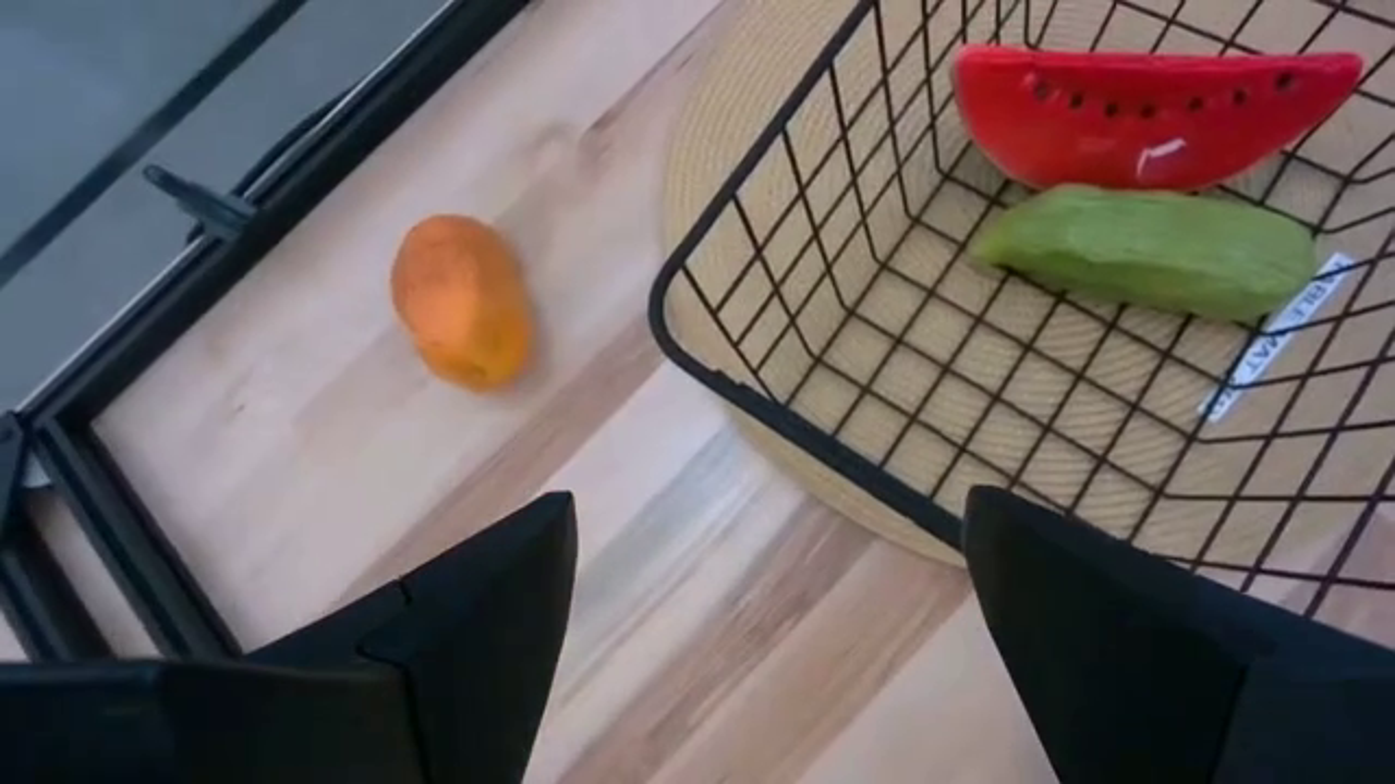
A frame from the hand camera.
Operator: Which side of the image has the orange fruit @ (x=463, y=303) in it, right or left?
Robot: left
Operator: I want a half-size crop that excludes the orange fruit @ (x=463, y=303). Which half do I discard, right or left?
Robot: left
